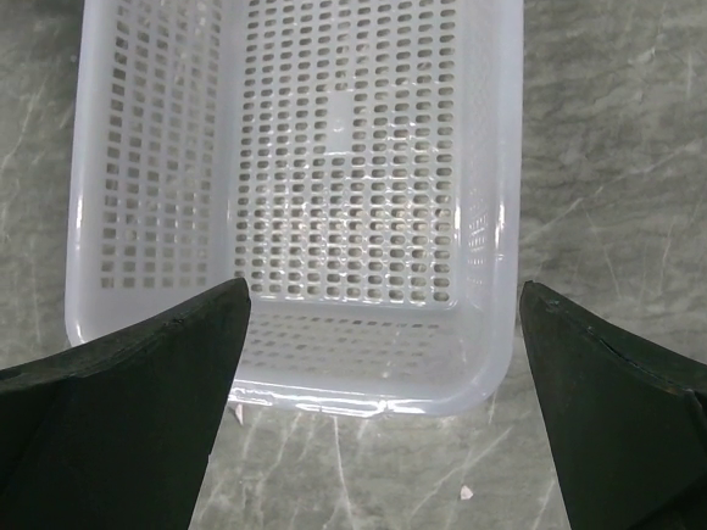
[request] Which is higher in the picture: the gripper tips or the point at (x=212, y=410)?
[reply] the gripper tips
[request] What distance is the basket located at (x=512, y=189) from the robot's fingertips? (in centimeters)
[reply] 9.7
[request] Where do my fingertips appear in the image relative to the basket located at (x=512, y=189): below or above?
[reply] below
